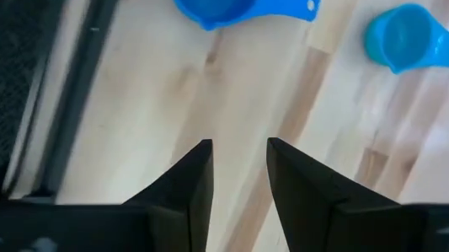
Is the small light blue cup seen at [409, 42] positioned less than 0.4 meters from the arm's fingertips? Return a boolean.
true
